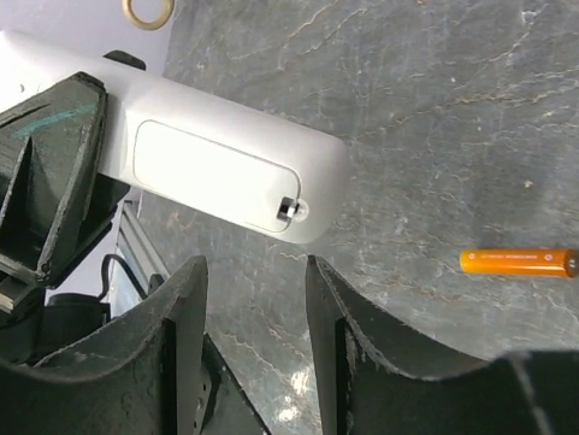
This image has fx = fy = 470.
camera distance point (407,47) minus point (494,152):
4.5 centimeters
camera distance point (419,265) minus point (86,200):
5.5 centimeters
camera distance point (185,21) minus point (411,164):
30.4 centimeters
point (390,299) z-depth:
24.6 centimeters
point (185,21) to point (390,299) straight line:
44.1 centimeters
